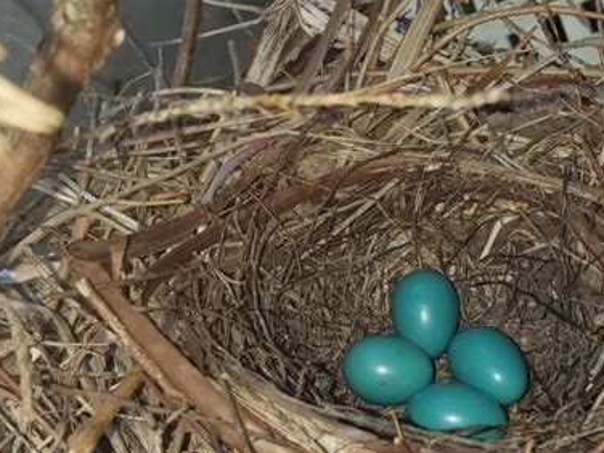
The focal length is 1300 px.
(1) The teal egg at <457, 410> is how far from the camera? Reply in plain English.
Solution: Roughly 309 mm from the viewpoint.
(2) Compare the depth of the spot at pixel <166, 20> and the spot at pixel <267, 208>; which is closer to the camera? Reply in plain English.
Solution: The spot at pixel <267, 208>, by the look of it.
(3) Compute the depth of the spot at pixel <85, 410> in camera coordinates. Reply in plain English.
Solution: Depth: 275 mm.
(4) Estimate the real-world distance between the teal egg at <457, 410> and the spot at pixel <267, 208>. Reply in plain English.
Solution: They're about 66 mm apart.
(5) Find the distance between the spot at pixel <513, 243> and the camera. Reply in plain English.
Solution: 347 mm.
(6) distance the spot at pixel <85, 410> and the spot at pixel <166, 20>
Reply in plain English.
Solution: It's about 201 mm.
